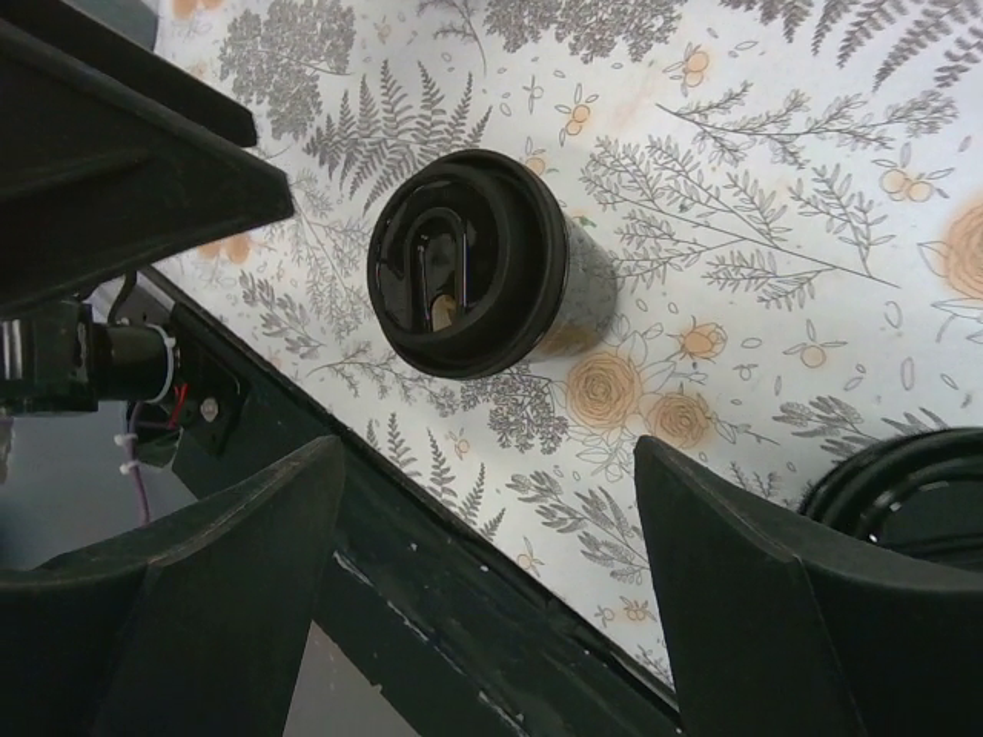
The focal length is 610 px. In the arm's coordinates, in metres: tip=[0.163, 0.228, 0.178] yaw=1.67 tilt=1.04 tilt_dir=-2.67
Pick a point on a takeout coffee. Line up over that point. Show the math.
Takeout coffee: at (486, 280)
Where the gripper would land: (676, 432)
Gap right in the image ≈ -0.035 m
Gap up in the image ≈ 0.058 m
Image right, in the arm's axes = (cos(yaw), sin(yaw)) = (cos(1.67), sin(1.67)) = (-0.099, 0.995)
Image up, in the arm's axes = (-sin(yaw), cos(yaw)) = (-0.995, -0.099)
Move = gap right × image right + gap up × image up = -0.035 × (-0.099, 0.995) + 0.058 × (-0.995, -0.099) = (-0.054, -0.041) m
New position = tip + move = (0.163, 0.228) + (-0.054, -0.041) = (0.109, 0.187) m
Distance to move = √((-0.054)² + (-0.041)²) = 0.068 m
Lined up before the move (within 0.02 m)? 0.068 ≥ 0.02, so no
